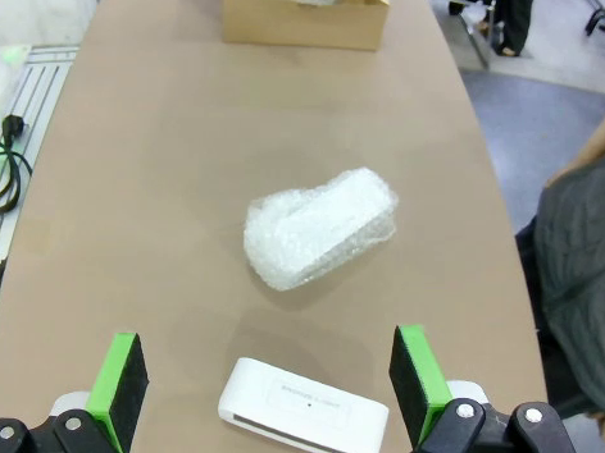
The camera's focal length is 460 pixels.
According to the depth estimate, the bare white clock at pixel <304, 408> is thirty-five centimetres from the camera.
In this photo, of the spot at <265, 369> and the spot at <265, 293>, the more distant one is the spot at <265, 293>.
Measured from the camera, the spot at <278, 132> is fifty-eight centimetres away.
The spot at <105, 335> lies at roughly forty-three centimetres from the camera.
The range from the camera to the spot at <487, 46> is two hundred twenty-nine centimetres.
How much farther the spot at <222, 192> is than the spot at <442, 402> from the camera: forty-three centimetres.
